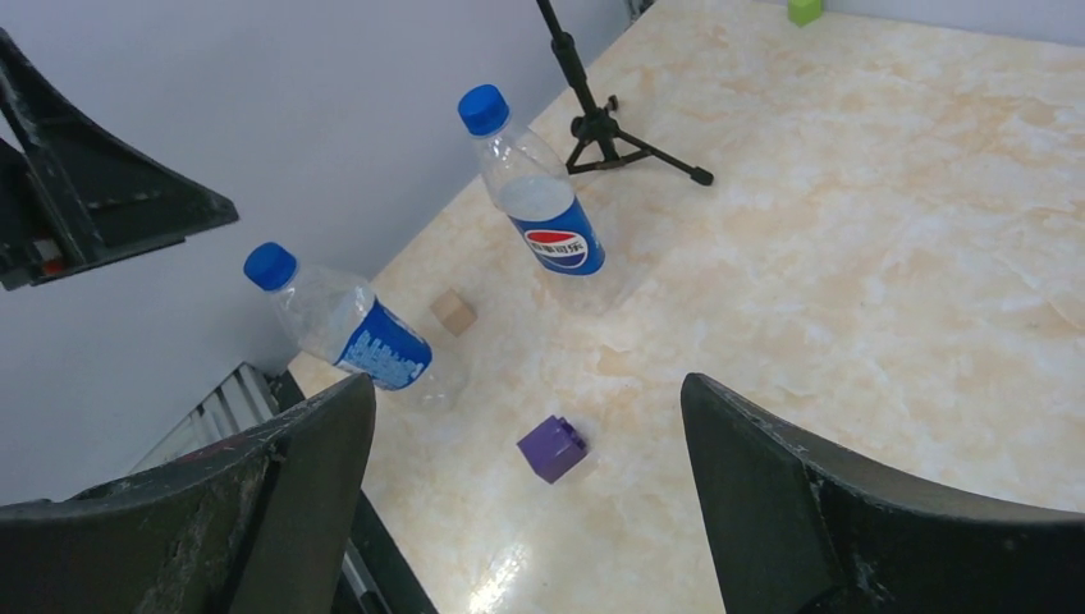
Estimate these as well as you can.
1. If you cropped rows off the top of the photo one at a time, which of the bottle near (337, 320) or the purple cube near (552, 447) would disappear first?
the bottle
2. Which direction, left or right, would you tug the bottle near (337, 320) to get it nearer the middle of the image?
right
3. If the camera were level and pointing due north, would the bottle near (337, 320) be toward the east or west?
west
